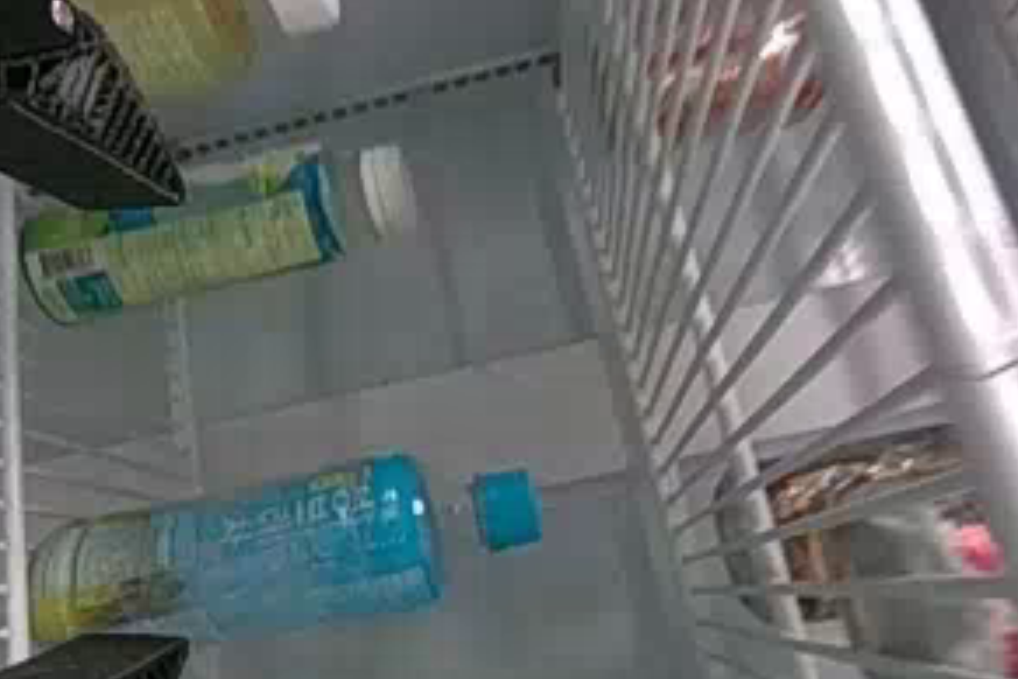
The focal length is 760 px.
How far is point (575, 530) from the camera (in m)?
0.464
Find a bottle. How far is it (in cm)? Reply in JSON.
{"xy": [292, 208], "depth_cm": 33.2}
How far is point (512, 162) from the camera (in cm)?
51.6
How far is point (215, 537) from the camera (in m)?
0.293
